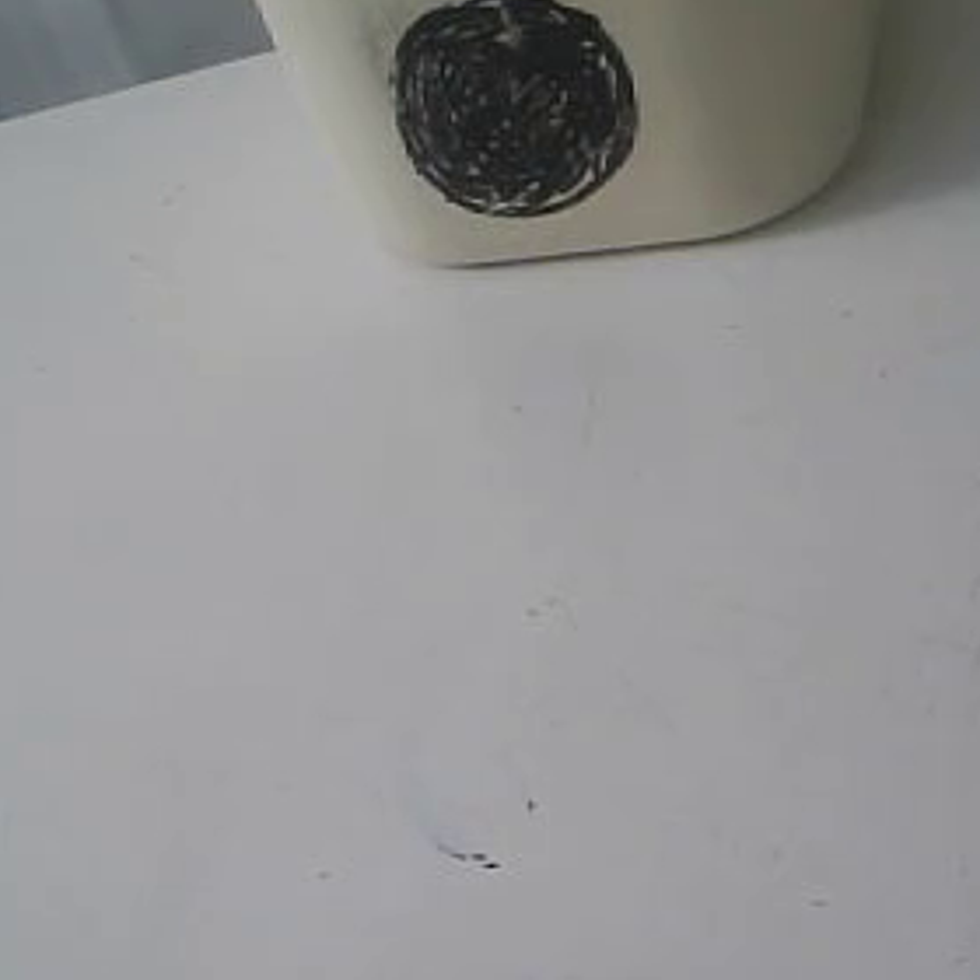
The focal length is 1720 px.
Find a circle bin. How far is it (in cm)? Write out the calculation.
Pixel: (544, 78)
Endpoints: (299, 82), (866, 82)
Size in the image = 866 - 299 = 567 px
True size ≈ 15.5 cm
Depth = focal length × true size / size in the image = 1720 × 15.5 / 567 = 47.0 cm
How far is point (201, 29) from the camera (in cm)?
73.7
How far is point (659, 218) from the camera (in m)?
0.48
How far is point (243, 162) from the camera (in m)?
0.61
